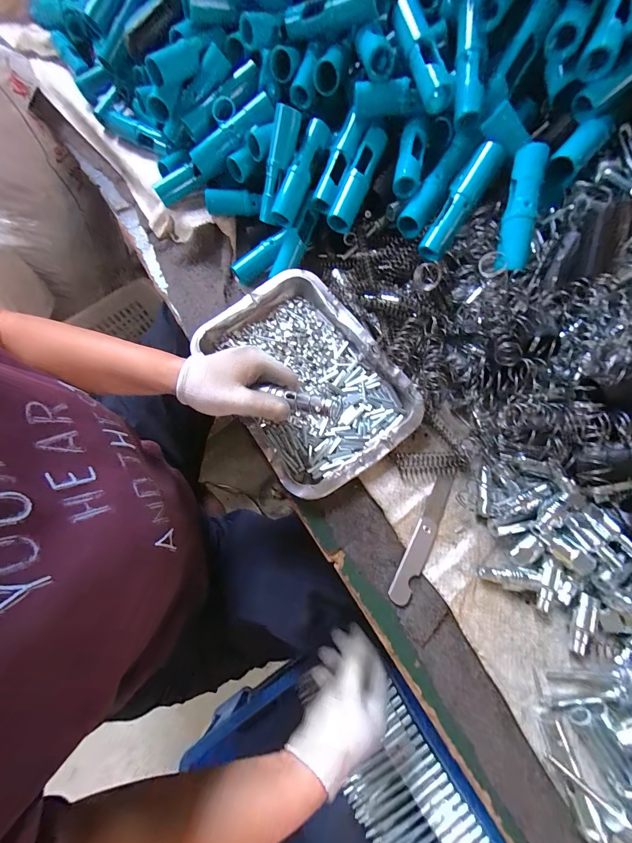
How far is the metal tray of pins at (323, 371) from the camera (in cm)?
38.6
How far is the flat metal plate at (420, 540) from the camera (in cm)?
33.9
